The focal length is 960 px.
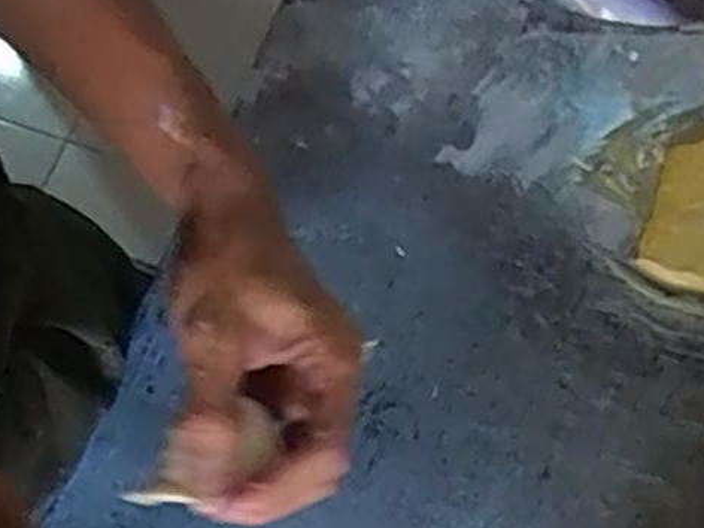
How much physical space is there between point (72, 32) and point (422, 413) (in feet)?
0.821

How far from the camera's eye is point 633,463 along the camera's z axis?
0.493 metres

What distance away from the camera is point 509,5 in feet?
2.001

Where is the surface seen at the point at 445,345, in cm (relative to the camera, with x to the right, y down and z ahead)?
(5.1, 4.4, 51.7)

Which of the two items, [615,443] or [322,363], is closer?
[322,363]

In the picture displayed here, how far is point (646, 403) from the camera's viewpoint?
1.655ft

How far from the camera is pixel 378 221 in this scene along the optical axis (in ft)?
1.802

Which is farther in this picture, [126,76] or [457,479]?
[457,479]

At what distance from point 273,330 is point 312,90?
24.9cm

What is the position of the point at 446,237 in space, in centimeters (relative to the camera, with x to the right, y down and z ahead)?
(5.4, -1.4, 54.2)

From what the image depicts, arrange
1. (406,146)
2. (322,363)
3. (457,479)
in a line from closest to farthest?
(322,363), (457,479), (406,146)

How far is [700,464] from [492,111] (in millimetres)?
234

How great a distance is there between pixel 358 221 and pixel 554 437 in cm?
16.3

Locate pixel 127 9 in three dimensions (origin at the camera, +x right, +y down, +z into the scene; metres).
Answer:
(-0.093, -0.105, 0.415)

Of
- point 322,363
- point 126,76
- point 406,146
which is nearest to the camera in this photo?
point 322,363

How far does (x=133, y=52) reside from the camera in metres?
0.410

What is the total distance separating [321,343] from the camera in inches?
14.39

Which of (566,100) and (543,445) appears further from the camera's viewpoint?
(566,100)

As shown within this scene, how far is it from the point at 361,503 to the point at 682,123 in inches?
11.43

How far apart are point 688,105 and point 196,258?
0.340m

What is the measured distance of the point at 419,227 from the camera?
54.6 centimetres

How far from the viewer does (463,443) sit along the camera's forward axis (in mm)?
497

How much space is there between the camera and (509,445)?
497 millimetres
